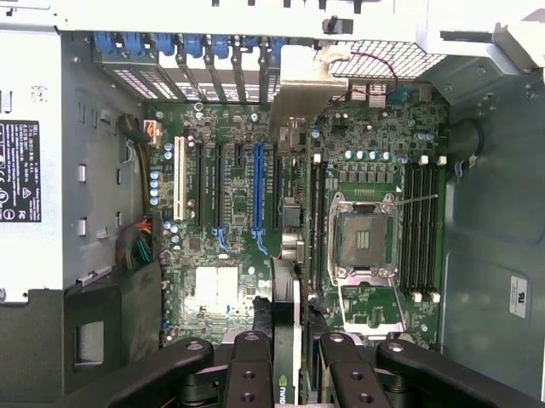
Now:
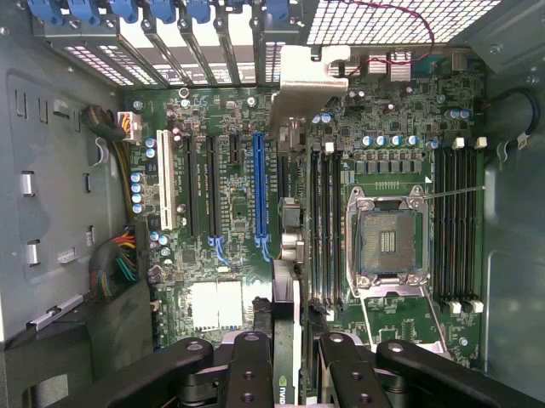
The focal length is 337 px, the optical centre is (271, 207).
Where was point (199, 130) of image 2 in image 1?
[210, 138]
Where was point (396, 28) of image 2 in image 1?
[373, 67]
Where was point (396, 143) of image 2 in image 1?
[373, 157]
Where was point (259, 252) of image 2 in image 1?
[254, 243]
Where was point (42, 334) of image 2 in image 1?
[86, 289]
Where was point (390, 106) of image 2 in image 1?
[369, 127]
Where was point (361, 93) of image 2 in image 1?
[345, 115]
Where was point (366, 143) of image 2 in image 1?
[348, 156]
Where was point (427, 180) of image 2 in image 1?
[397, 190]
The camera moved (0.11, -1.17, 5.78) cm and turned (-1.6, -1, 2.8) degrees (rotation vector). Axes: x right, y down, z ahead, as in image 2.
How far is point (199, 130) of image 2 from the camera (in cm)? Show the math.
Match in image 1: (210, 138)
Lens distortion: small
With the camera's turn undone = (210, 138) rotated by (1.6, 1, -2.8) degrees = (212, 131)
Disparity in x = 212 - 199 = 13 px
Pixels from centre = 212 - 271 = -59 px
Depth = (focal length * move right - pixels from centre * move ahead) / disparity = (337 * 0.11 - (-59) * 5.78) / 13 = (37.07 - (-341.02)) / 13 = 378.09 / 13 = 29.1 cm
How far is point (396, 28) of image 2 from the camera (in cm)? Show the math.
Match in image 1: (373, 67)
Lens distortion: small
With the camera's turn undone = (373, 67) rotated by (1.6, 1, -2.8) degrees = (373, 50)
Disparity in x = 373 - 396 = -23 px
Pixels from centre = 373 - 271 = 102 px
Depth = (focal length * move right - pixels from centre * move ahead) / disparity = (337 * 0.11 - 102 * 5.78) / (-23) = (37.07 - 589.56) / (-23) = -552.49 / (-23) = 24.0 cm
